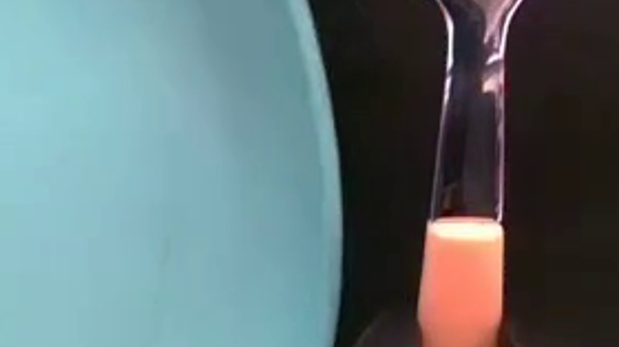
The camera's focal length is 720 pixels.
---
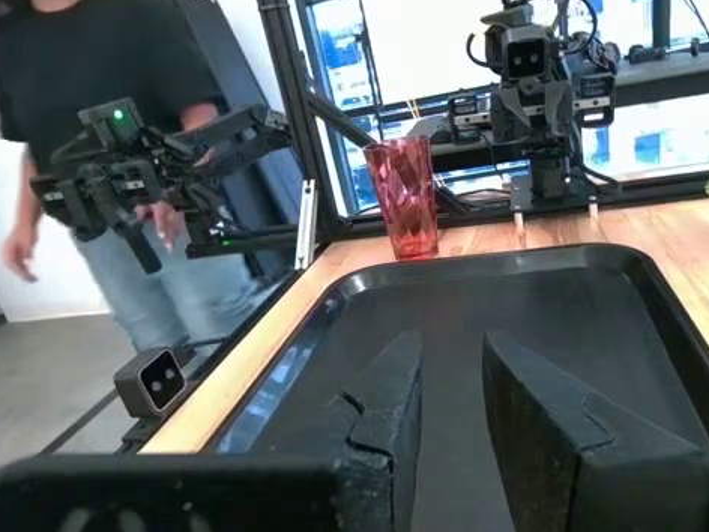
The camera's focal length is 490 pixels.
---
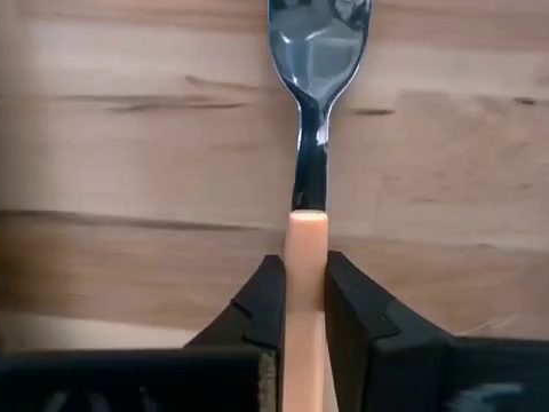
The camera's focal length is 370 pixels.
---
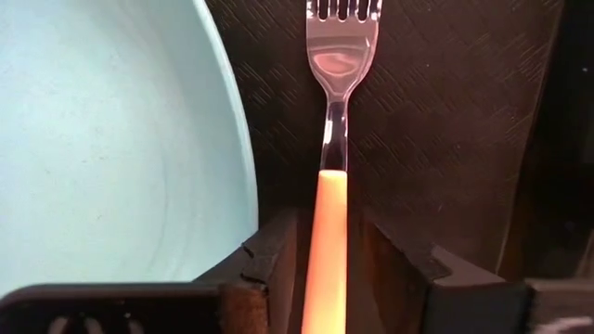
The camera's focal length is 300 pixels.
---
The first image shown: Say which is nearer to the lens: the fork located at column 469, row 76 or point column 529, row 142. the fork located at column 469, row 76
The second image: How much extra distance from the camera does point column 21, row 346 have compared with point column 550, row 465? ~2.94m
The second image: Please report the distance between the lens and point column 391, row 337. ~0.48m
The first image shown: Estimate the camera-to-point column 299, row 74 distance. ~0.14m
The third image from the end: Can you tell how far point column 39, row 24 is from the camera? ~1.11m
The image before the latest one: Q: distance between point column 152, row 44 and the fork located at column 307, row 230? ~0.06m
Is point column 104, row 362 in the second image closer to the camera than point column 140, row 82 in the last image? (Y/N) N
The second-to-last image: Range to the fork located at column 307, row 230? ~0.10m
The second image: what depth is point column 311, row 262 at ~0.76m
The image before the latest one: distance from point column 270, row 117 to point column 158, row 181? ~0.04m
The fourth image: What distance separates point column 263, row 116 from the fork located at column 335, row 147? ~0.03m
